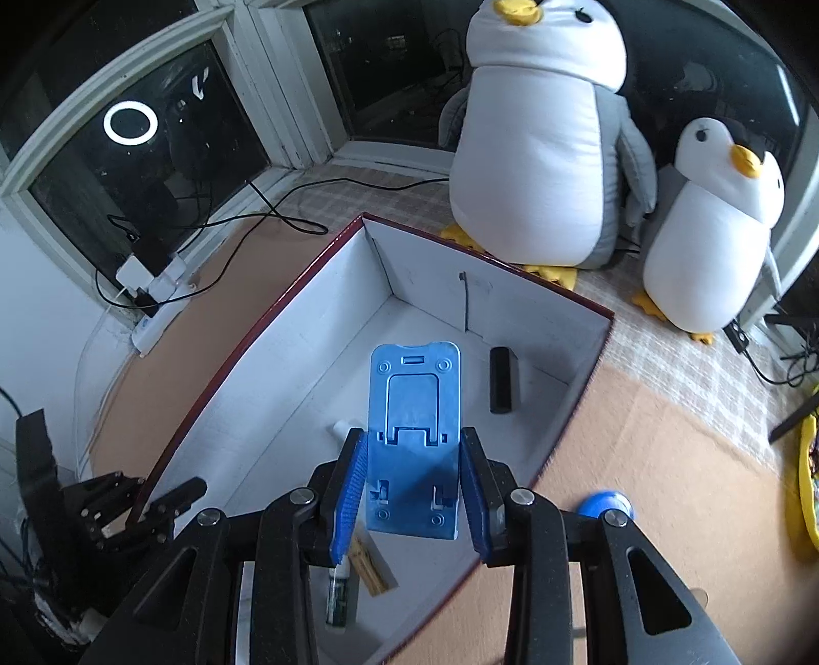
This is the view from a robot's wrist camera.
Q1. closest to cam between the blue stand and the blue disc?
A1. blue stand

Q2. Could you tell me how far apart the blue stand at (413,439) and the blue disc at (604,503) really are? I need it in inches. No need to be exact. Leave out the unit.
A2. 7

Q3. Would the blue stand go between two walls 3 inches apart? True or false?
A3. True

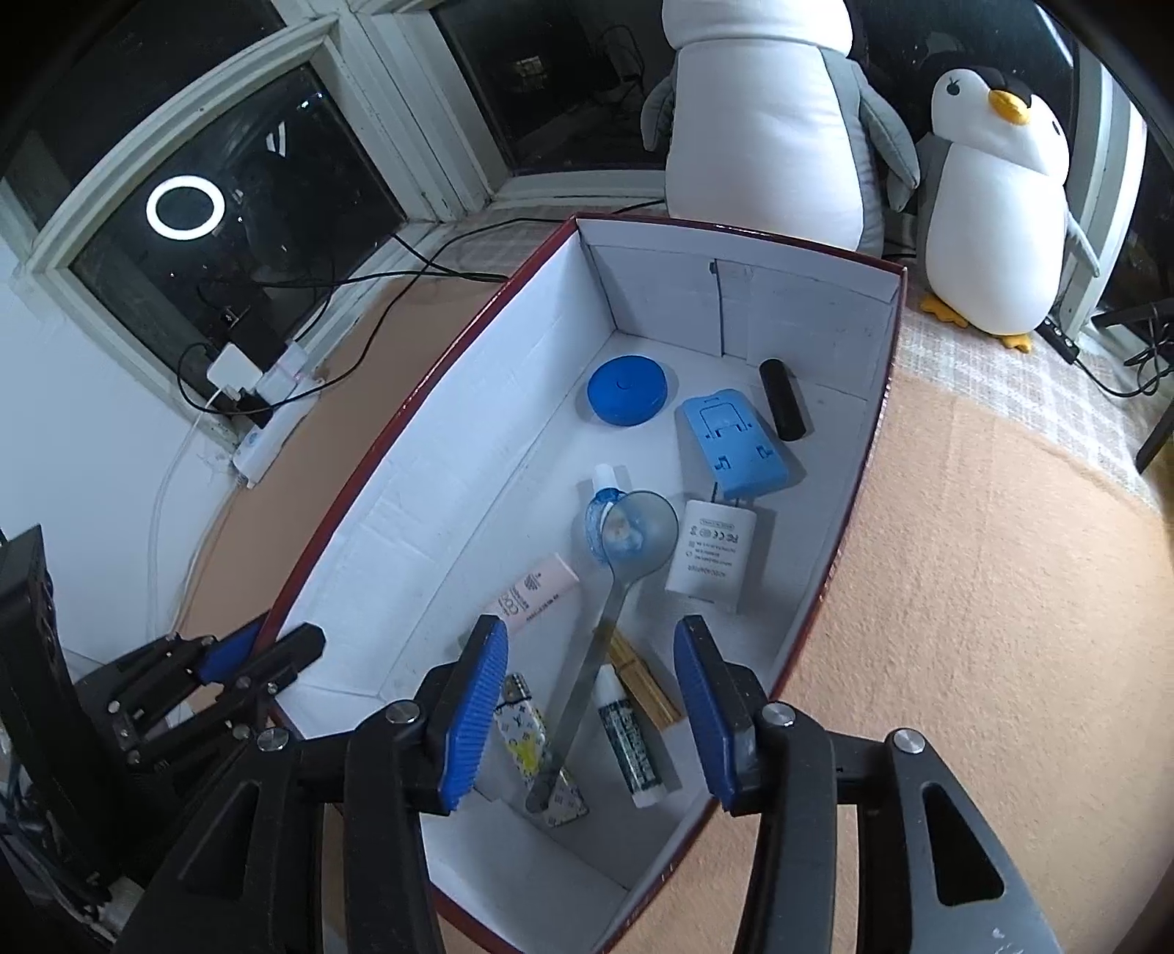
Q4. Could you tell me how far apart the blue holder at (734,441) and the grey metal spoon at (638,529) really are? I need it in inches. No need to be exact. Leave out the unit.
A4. 3

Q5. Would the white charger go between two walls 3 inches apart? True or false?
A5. True

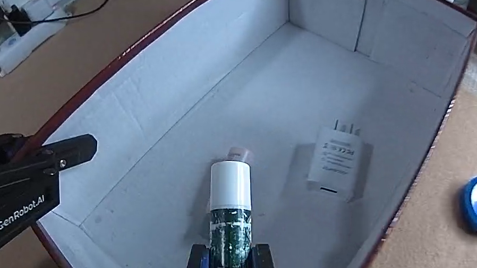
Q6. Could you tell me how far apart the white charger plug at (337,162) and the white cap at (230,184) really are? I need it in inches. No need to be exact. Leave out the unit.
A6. 5

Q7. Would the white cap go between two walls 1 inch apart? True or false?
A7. True

